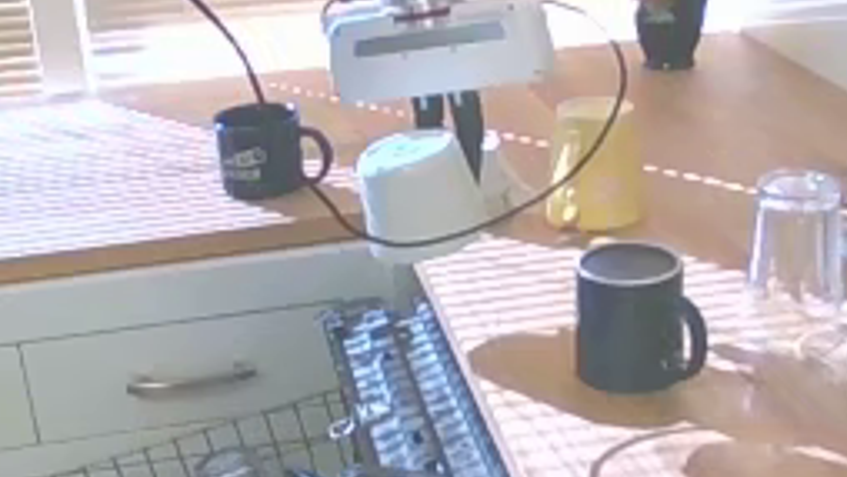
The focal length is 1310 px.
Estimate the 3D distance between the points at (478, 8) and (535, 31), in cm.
5.0
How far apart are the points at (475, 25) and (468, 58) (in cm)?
2.8
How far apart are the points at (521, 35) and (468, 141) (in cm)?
10.9
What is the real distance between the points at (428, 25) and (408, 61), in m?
0.04
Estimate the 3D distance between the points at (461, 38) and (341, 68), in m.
0.12
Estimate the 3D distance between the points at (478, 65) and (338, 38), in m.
0.13
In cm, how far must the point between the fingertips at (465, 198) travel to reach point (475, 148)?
4.6
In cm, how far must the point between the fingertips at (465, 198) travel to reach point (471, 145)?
5.1
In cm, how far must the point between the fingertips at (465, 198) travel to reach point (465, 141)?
5.5
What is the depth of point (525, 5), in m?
1.04
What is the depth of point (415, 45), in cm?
109.7
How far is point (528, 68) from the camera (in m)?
1.06
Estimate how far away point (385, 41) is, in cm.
110.9
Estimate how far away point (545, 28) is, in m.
1.06
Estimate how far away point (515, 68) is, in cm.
106.2
